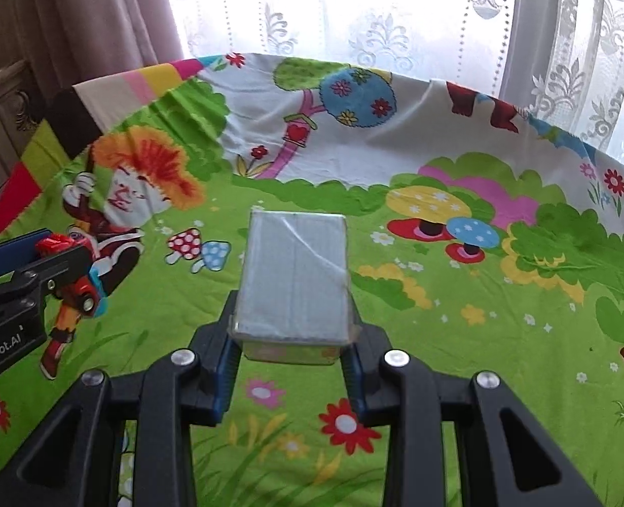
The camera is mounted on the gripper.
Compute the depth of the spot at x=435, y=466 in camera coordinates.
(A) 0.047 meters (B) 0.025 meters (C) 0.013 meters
A
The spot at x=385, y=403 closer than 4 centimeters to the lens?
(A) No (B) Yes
A
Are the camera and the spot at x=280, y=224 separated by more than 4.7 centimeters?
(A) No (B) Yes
B
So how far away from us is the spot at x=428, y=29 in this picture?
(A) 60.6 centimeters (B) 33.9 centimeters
B
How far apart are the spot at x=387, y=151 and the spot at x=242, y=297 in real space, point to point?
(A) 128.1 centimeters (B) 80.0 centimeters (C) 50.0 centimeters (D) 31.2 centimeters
D
